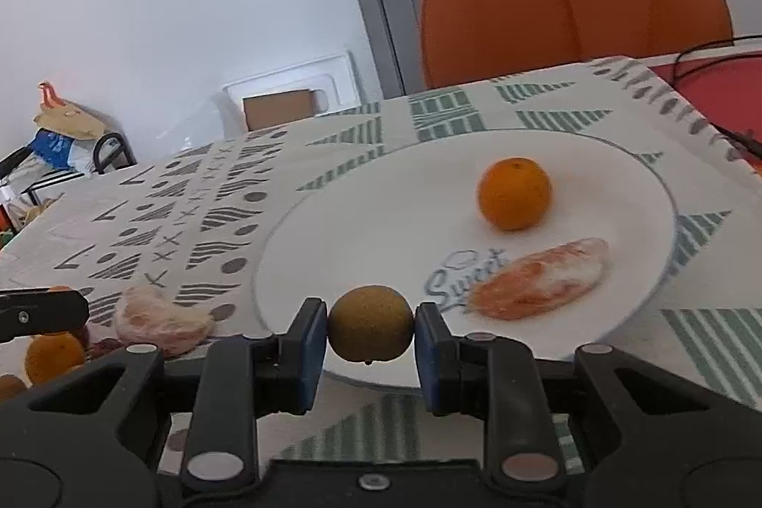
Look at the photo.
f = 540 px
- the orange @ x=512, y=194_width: 4.2 cm
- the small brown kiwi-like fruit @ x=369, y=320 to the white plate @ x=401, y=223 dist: 19.2 cm
